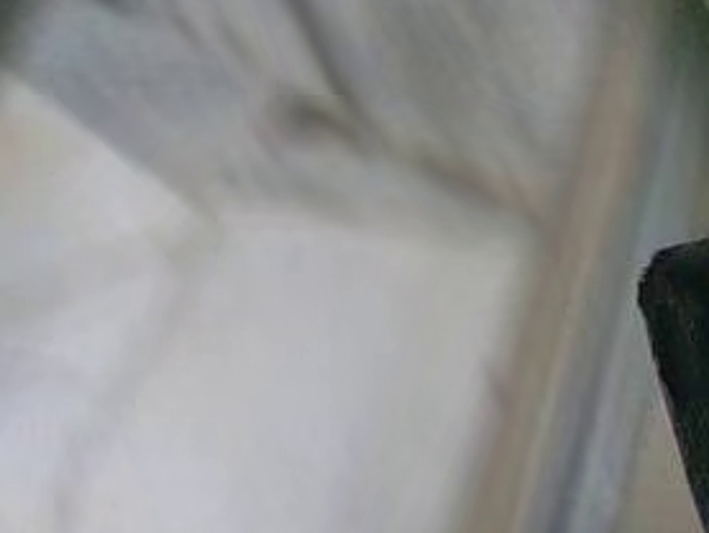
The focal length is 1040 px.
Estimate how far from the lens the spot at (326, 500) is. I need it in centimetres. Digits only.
64.1

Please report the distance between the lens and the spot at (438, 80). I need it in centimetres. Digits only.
73.3

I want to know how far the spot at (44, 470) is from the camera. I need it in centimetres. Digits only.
60.8

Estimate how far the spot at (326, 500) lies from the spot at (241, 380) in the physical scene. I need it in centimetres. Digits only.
8.9

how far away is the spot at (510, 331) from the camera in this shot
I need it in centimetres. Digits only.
67.5

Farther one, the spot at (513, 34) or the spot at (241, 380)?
spot at (513, 34)

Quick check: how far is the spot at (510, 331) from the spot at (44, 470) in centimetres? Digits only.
30.1

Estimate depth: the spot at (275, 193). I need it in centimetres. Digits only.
68.8

